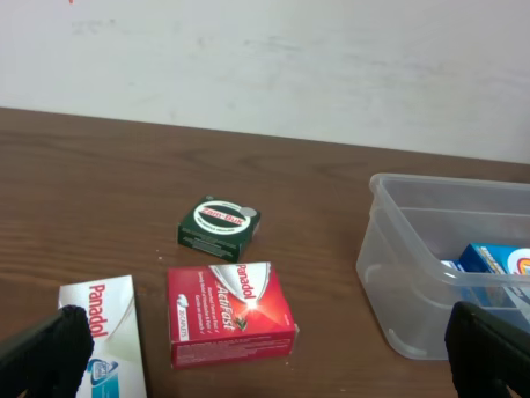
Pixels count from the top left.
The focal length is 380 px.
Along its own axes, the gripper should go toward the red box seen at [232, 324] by 0.019 metres to the left and 0.126 metres down.
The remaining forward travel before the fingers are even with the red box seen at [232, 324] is 0.123 metres.
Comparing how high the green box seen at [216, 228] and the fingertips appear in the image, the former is higher.
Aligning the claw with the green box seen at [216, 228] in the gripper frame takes 0.041 metres to the left and 0.117 metres down.
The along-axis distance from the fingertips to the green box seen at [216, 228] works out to 0.235 metres.
